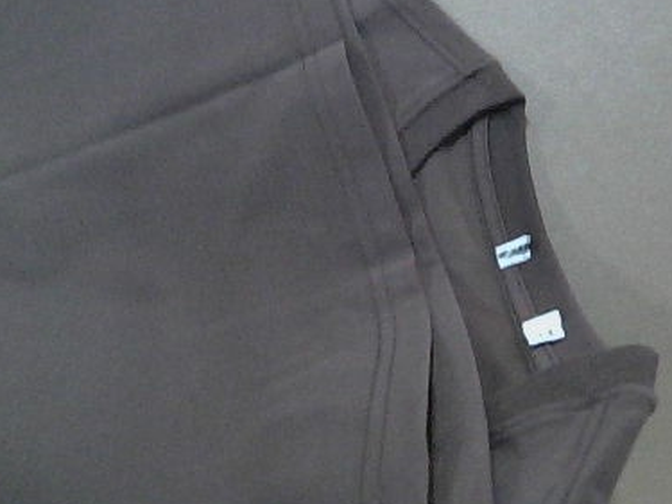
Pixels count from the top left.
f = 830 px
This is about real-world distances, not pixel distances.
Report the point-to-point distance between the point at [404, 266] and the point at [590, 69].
Looks like 112 millimetres.
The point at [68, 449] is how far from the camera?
Roughly 348 millimetres.
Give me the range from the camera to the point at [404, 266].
It's 323 millimetres away.
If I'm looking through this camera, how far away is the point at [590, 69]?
Approximately 333 millimetres.
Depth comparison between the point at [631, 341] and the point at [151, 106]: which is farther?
The point at [151, 106] is more distant.
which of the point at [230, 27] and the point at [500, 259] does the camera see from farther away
The point at [230, 27] is more distant.
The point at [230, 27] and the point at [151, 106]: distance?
It comes to 49 millimetres.
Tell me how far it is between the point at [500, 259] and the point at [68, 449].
About 193 millimetres apart.
